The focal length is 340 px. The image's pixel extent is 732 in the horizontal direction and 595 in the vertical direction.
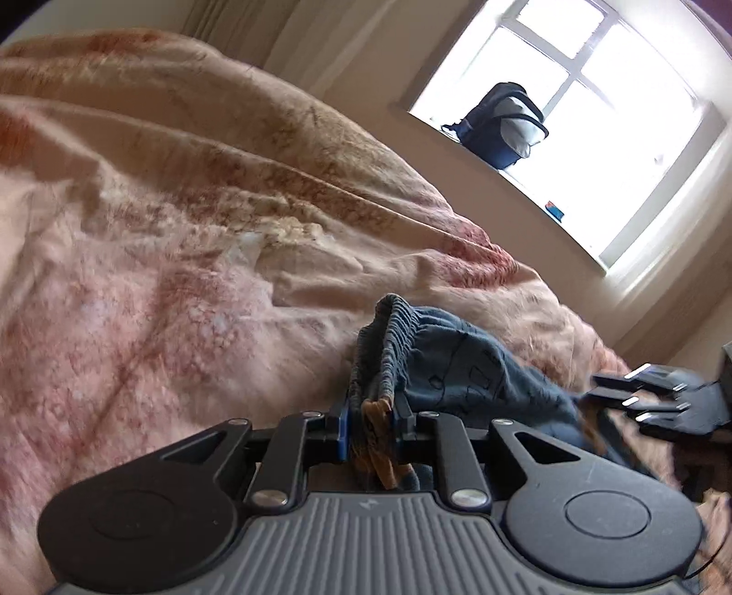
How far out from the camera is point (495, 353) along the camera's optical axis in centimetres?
20.0

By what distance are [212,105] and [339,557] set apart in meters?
0.367

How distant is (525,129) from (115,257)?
1767 mm

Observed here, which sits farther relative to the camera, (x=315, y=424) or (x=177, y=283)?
(x=177, y=283)

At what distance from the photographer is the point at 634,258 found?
1.348 metres

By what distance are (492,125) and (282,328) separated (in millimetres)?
1671

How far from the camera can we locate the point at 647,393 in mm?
264

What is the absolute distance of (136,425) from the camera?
0.373 ft

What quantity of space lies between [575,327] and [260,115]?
18.53 inches

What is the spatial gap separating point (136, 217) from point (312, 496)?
0.216m

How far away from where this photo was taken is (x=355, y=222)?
0.301 meters

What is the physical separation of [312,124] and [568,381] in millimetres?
387

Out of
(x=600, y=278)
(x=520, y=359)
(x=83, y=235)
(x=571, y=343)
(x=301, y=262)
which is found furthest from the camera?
(x=600, y=278)

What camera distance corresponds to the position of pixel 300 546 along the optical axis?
1.88 inches

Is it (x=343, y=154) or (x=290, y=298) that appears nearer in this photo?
(x=290, y=298)

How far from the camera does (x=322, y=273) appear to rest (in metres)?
0.235

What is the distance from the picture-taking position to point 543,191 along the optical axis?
191.1 cm

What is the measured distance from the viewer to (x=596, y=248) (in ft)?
5.839

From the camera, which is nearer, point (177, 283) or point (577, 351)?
point (177, 283)

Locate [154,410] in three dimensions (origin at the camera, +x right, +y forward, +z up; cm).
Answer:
(-9.3, 12.3, -4.1)

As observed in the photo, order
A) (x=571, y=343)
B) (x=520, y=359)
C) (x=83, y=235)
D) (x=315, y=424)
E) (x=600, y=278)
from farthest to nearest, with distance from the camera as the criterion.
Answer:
(x=600, y=278)
(x=571, y=343)
(x=520, y=359)
(x=83, y=235)
(x=315, y=424)

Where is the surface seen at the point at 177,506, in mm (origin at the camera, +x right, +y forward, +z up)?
(-38, 52, -38)

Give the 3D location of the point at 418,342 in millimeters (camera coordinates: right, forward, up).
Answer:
(27, 187, -14)
